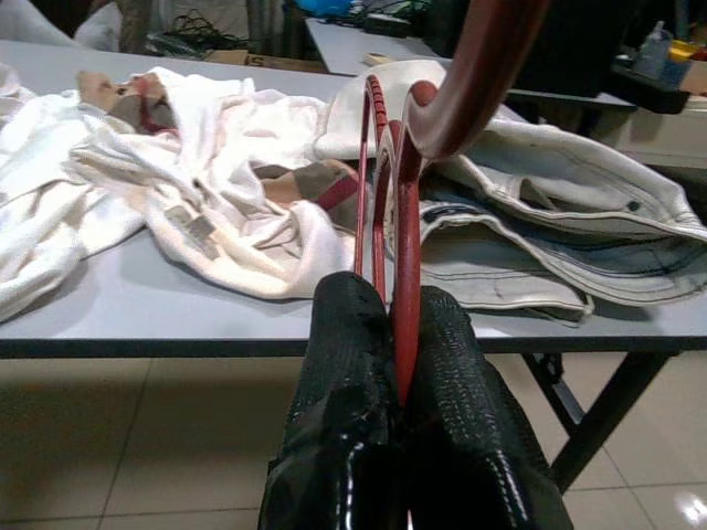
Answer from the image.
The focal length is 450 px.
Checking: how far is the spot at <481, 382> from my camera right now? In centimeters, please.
6.2 cm
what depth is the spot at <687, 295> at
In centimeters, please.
29.3 cm
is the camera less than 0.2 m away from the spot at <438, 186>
no
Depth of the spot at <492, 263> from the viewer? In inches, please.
12.2 in
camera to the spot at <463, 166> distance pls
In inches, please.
12.6 in
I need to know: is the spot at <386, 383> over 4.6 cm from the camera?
yes
